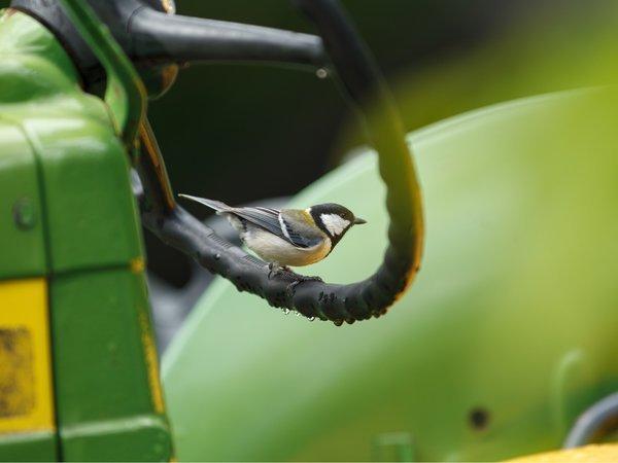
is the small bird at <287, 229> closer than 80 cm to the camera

no

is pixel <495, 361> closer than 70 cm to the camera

no

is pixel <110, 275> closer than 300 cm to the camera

yes

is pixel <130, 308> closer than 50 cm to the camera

no

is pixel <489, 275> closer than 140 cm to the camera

no

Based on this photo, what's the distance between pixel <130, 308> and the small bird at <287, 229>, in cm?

24 cm

